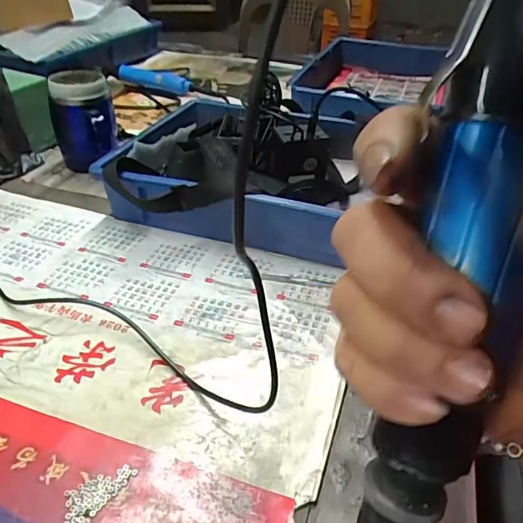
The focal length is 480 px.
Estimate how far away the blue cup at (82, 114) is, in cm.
69.1
